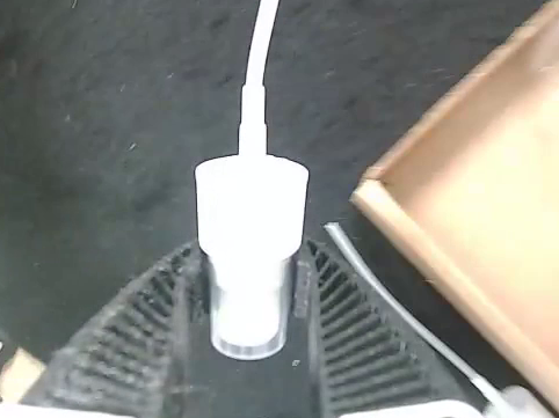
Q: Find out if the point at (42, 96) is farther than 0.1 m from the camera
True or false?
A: True
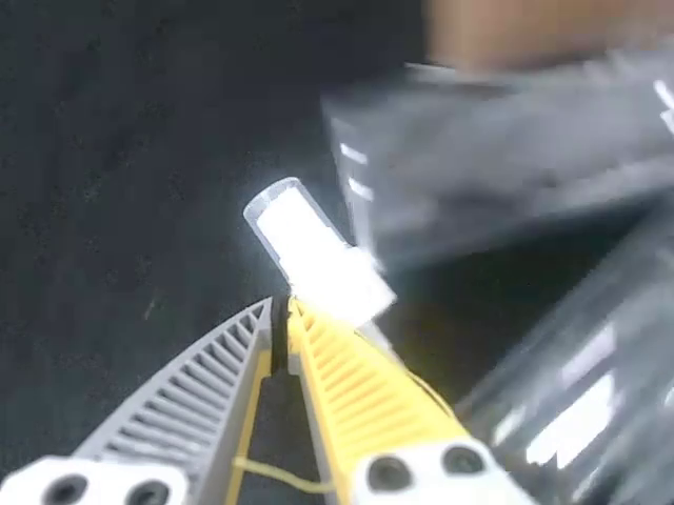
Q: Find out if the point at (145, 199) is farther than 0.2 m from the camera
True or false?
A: False
